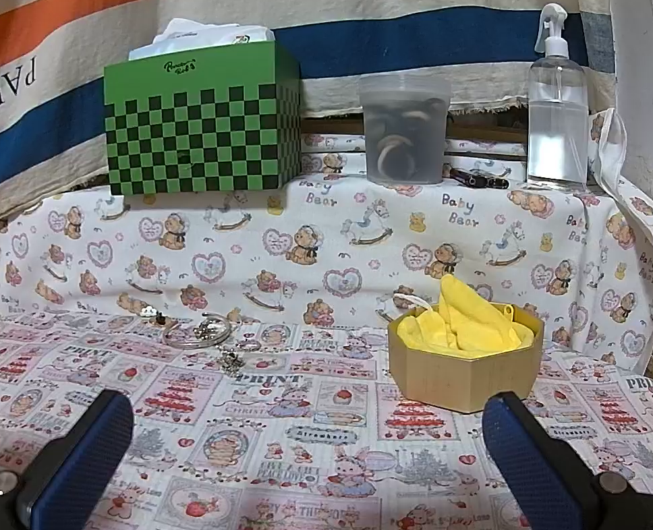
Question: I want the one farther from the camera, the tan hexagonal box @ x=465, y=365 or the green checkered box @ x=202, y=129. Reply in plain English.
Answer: Looks like the green checkered box.

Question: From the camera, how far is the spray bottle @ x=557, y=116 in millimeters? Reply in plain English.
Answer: Approximately 371 mm.

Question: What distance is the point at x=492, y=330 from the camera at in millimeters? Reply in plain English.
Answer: That's 330 mm.

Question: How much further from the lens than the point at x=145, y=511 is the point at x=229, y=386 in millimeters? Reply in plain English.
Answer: Depth difference is 129 mm.

